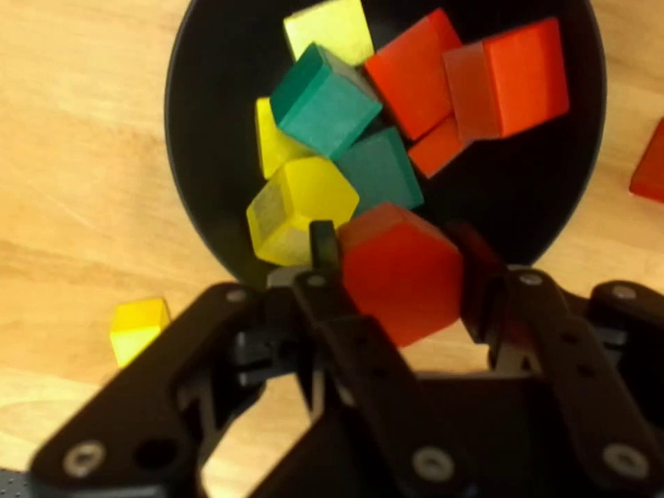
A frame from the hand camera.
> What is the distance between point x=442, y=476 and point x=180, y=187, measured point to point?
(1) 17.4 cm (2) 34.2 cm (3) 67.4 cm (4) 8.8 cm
(1) 17.4 cm
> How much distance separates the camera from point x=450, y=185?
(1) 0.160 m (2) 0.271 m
(2) 0.271 m
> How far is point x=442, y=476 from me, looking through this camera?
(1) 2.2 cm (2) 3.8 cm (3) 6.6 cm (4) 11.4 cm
(3) 6.6 cm
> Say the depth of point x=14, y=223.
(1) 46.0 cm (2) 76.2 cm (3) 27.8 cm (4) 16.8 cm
(3) 27.8 cm
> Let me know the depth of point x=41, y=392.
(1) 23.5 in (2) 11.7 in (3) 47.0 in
(2) 11.7 in
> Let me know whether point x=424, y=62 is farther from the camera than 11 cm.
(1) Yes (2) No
(1) Yes
